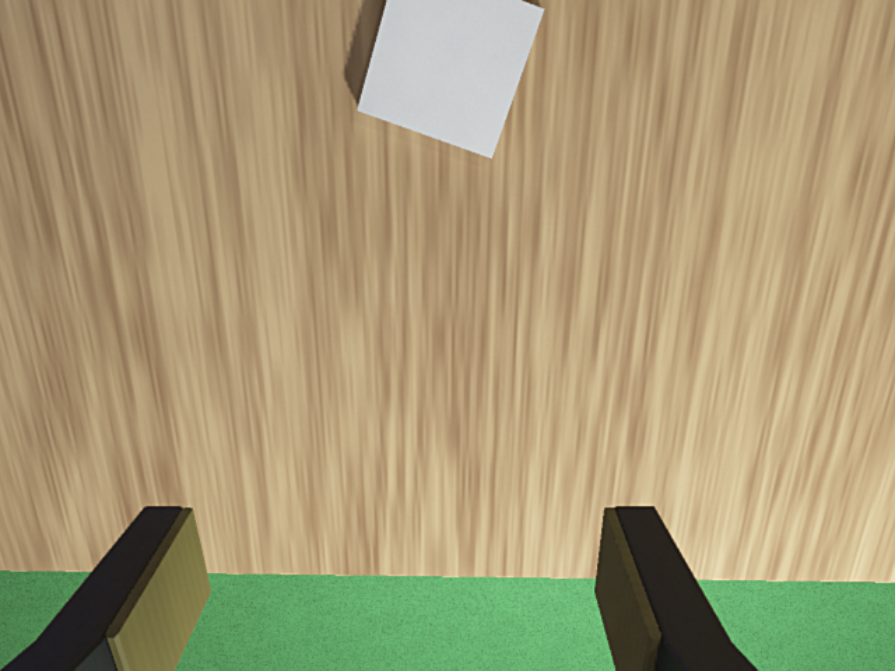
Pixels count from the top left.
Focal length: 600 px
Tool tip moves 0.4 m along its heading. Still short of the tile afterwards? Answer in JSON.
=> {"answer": false}
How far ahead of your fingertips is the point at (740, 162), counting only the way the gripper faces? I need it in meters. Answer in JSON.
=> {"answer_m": 0.234}
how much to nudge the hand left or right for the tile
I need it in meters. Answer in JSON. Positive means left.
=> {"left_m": -0.007}
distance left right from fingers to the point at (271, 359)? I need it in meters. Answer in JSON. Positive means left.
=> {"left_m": 0.094}
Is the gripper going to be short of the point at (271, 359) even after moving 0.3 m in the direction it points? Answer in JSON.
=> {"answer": false}
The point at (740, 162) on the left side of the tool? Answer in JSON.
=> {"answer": false}
